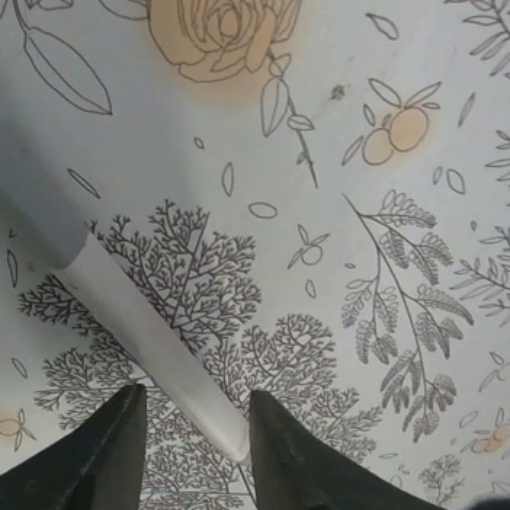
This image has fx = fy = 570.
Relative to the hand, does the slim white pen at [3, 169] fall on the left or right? Easy: left.
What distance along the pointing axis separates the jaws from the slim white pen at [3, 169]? 0.015 meters.
